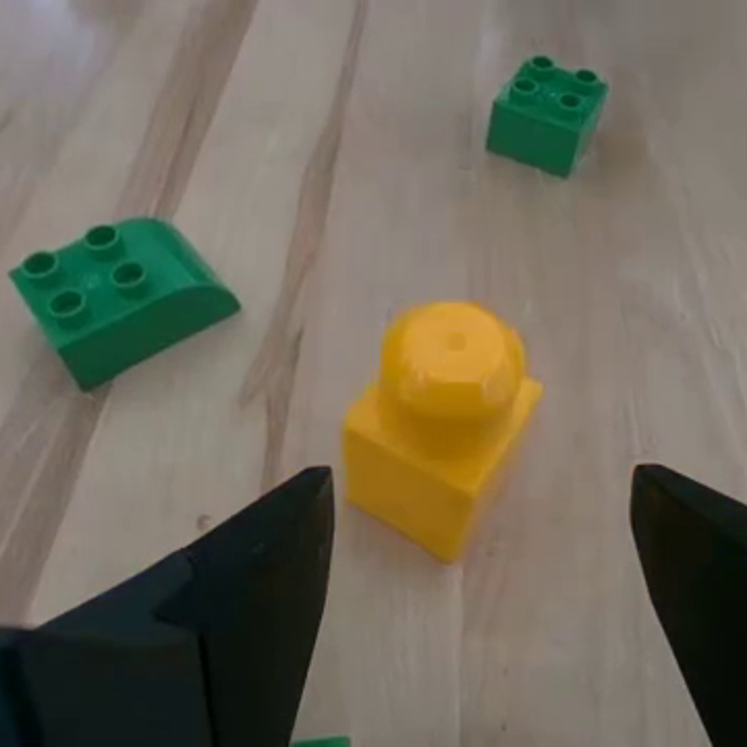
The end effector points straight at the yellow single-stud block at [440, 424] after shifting 1 centimeter left and 1 centimeter up.
